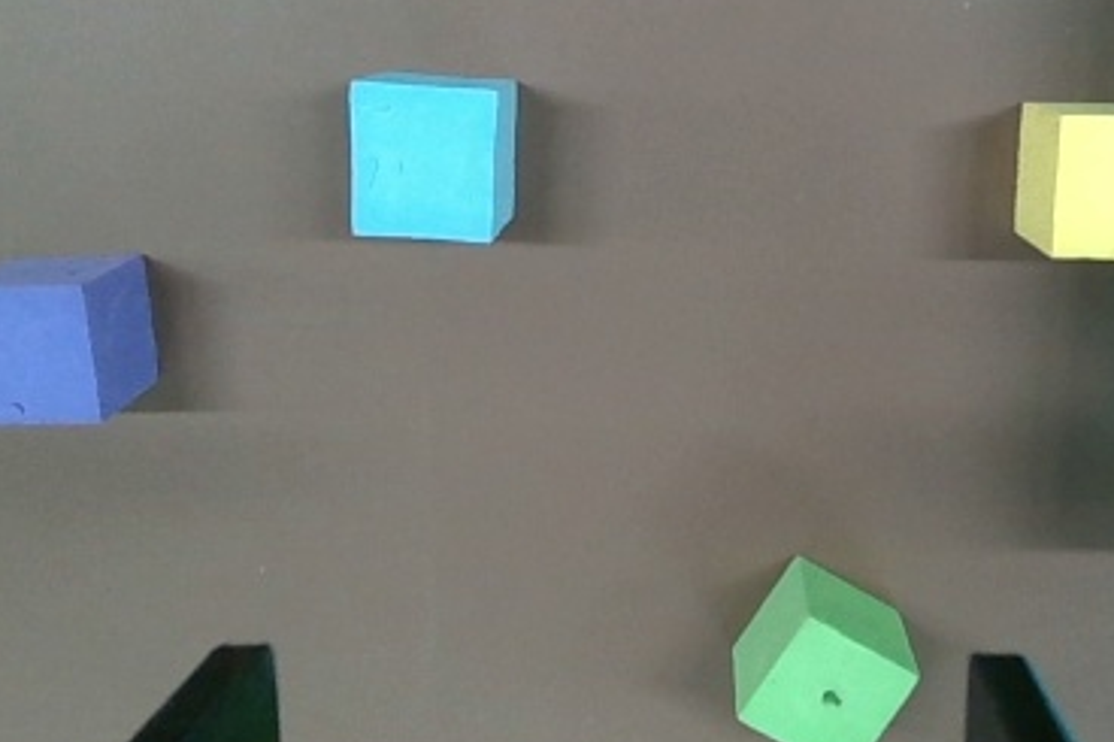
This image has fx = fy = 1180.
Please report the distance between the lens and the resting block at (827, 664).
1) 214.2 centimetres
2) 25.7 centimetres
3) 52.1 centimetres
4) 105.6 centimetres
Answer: 3
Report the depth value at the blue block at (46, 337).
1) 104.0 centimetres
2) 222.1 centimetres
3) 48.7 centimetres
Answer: 3
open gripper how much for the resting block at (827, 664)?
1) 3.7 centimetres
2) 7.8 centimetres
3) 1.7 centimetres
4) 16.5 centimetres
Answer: 2
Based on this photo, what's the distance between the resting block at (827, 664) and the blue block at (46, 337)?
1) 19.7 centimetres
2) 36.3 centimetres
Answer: 2
